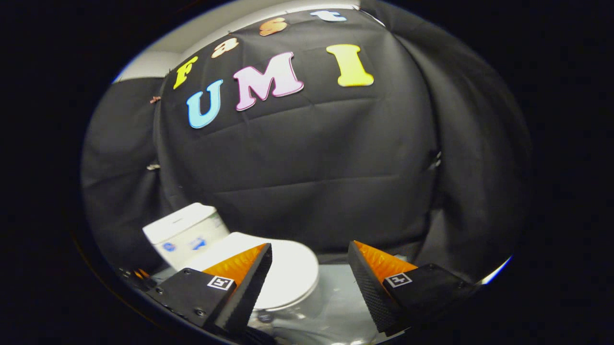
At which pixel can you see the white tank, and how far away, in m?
(184, 233), 0.428 m

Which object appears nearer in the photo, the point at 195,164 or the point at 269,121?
the point at 269,121

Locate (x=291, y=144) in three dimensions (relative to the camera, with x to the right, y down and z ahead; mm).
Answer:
(-87, -176, 683)

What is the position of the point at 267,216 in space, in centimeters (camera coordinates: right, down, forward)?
(-23.5, 23.5, 81.6)

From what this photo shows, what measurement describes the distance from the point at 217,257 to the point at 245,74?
3.395 ft

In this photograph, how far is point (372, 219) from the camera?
27.25 inches

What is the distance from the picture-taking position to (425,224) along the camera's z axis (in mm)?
628

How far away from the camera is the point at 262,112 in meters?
0.670

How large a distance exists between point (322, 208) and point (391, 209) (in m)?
0.332

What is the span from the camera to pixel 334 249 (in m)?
0.798

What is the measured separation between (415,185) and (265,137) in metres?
0.734

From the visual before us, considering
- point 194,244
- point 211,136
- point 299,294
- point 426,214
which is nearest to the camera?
point 299,294

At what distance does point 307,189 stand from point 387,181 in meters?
0.364

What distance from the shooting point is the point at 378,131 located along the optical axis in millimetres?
572

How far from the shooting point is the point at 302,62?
55.1 cm

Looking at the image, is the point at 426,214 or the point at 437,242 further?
the point at 426,214

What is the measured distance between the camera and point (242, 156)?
0.752m

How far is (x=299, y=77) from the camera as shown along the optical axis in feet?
1.913

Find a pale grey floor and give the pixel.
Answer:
[336,297]
